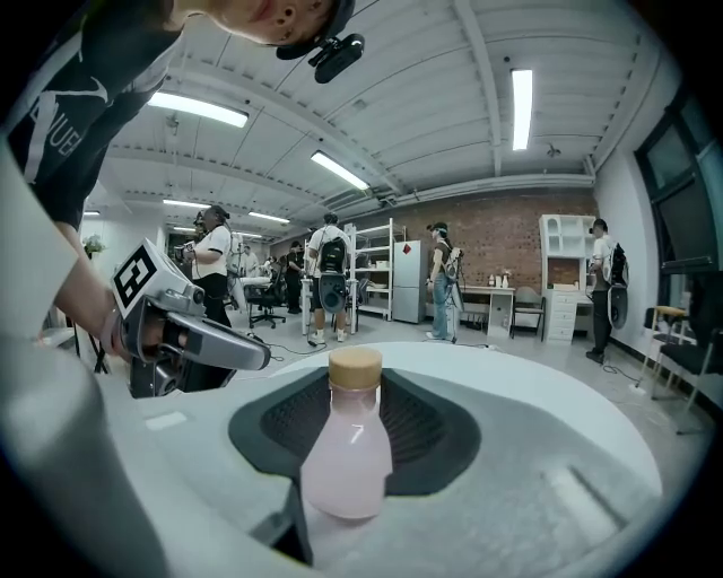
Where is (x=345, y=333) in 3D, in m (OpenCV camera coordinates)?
(-0.194, 0.630, 2.174)

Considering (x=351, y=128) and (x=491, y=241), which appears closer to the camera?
(x=351, y=128)

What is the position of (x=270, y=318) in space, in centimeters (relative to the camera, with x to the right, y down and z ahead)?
(-146.8, 55.0, 258.7)

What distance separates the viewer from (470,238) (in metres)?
2.773

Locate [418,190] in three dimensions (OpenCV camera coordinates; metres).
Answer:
(1.309, -2.133, 3.407)

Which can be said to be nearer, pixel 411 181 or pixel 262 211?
pixel 411 181

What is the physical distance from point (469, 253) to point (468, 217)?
695mm

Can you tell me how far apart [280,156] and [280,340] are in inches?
114.20

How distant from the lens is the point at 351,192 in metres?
3.491

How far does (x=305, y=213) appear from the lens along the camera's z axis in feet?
16.023

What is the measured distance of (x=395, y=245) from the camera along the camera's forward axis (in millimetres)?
3095

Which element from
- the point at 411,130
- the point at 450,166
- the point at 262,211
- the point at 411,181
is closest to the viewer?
the point at 411,130

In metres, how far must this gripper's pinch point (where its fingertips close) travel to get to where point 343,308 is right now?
1.874

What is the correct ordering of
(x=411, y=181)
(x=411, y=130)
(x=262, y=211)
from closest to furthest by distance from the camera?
(x=411, y=130) → (x=411, y=181) → (x=262, y=211)

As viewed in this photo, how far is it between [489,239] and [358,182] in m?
2.527

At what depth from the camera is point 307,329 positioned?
246.2cm

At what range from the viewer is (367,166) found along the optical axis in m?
2.492

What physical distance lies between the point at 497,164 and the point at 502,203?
0.745 meters

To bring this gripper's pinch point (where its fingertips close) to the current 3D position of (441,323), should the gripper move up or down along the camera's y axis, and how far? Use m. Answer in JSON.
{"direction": "down", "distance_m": 0.455}

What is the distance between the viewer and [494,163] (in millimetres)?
2079

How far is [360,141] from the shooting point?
2094 millimetres

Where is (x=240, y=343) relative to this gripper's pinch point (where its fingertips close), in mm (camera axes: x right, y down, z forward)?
(-112, 5, 38)

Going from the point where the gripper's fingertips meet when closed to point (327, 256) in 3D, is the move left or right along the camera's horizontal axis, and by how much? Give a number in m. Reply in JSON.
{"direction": "left", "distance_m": 0.352}

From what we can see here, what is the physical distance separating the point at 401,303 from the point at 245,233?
18.186ft

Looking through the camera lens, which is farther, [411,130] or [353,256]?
[353,256]

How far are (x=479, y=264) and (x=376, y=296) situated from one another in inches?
87.98

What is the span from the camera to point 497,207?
2.415m
